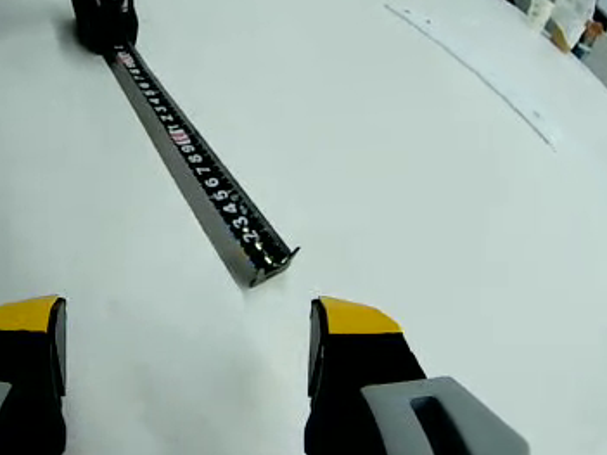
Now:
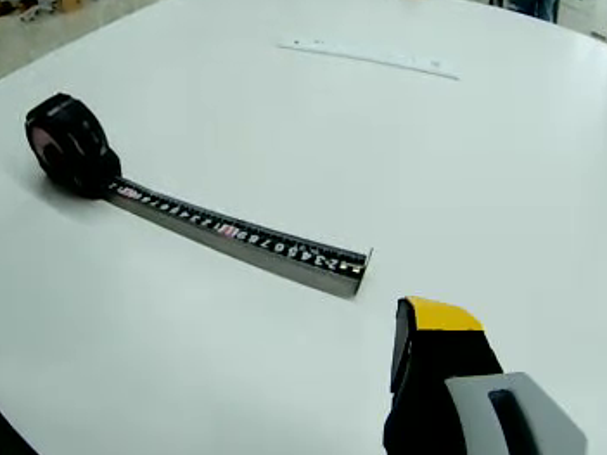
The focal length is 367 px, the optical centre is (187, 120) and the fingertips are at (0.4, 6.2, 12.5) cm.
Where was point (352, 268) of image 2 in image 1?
[266, 255]
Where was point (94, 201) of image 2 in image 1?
[95, 55]
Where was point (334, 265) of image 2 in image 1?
[250, 238]
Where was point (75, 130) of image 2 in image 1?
out of view
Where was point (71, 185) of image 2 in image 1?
[82, 30]
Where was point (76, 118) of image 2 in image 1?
out of view
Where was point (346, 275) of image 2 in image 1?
[252, 259]
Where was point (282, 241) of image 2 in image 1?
[220, 178]
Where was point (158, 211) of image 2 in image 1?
[136, 86]
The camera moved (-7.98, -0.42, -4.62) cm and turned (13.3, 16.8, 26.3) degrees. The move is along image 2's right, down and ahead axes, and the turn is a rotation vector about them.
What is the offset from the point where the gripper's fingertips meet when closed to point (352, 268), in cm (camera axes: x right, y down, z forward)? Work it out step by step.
Same point in image 1: (266, 255)
Lens distortion: too large to triangulate
Depth ~ 20.4 cm
Right of the camera ~ 10.5 cm
Down from the camera ~ 9.4 cm
From the fingertips = (right, down, depth) - fingertips = (10.5, 9.4, 20.4) - (0.4, 6.2, 12.5) = (10.1, 3.2, 7.9) cm
Would closing now pinch that exact spot? no
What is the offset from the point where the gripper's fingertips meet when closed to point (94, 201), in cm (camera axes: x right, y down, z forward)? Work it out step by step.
Same point in image 1: (95, 55)
Lens distortion: small
Corrected for the turn = (95, 55) rotated by (-13.3, -16.8, -26.3) degrees = (-31, 216)
Parallax in x = -31 - 94 = -125 px
Pixels from centre = -31 - 187 = -218 px
Depth = (focal length * move right - pixels from centre * move ahead) / parallax = (367 * (-7.98) - (-218) * (-4.62)) / (-125) = (-2928.66 - 1007.16) / (-125) = -3935.82 / (-125) = 31.5 cm
Right of the camera ~ -8.4 cm
Down from the camera ~ 7.3 cm
From the fingertips = (right, down, depth) - fingertips = (-8.4, 7.3, 31.5) - (0.4, 6.2, 12.5) = (-8.8, 1.1, 19.0) cm
Would closing now pinch that exact spot? no
